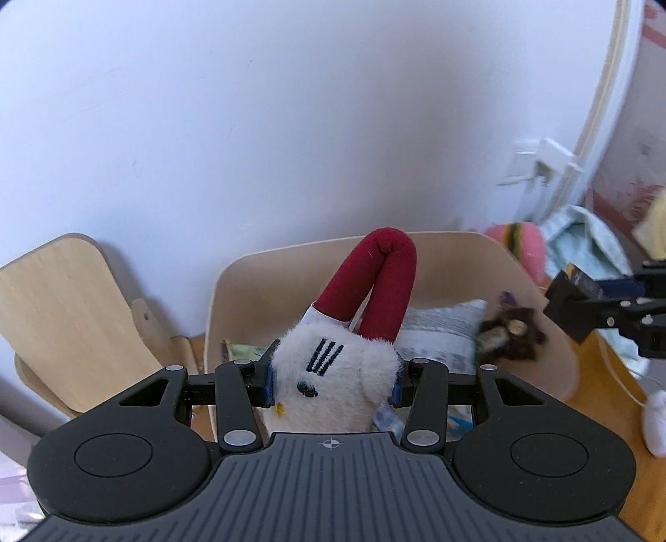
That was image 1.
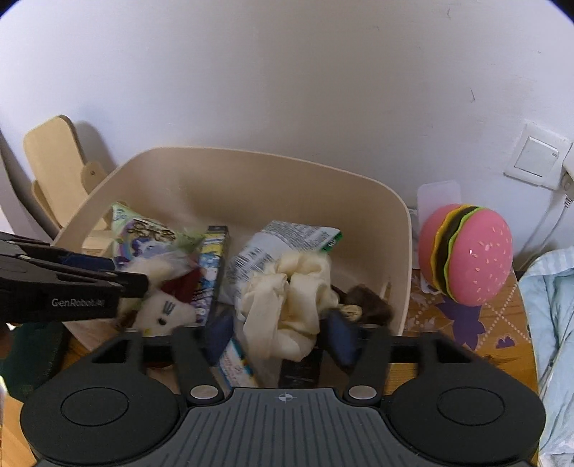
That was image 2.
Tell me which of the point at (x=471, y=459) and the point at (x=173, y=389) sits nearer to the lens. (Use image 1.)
point at (x=471, y=459)

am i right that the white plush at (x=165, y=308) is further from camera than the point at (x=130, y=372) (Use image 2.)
yes

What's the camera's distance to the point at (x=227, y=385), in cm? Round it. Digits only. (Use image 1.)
8

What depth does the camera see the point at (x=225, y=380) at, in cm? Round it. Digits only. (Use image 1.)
8

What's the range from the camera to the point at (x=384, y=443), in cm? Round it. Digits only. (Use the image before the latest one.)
6

